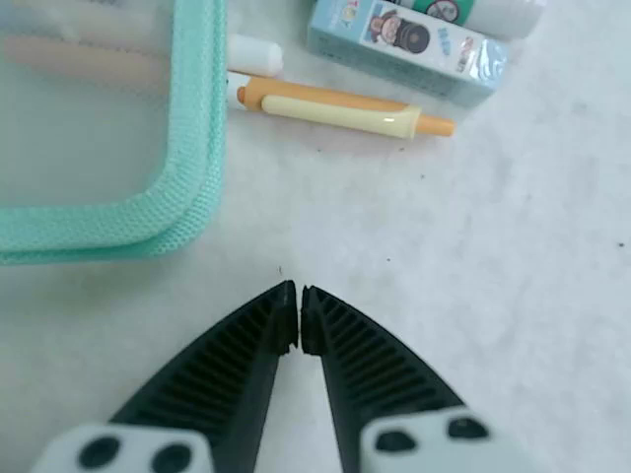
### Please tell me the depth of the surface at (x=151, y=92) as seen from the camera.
Roughly 16.8 centimeters

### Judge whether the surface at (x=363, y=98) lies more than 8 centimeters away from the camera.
Yes

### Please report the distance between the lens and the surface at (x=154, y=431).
Roughly 7.6 centimeters

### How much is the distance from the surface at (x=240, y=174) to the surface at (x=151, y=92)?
Roughly 4.4 centimeters

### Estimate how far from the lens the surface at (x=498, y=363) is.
Roughly 17.1 centimeters

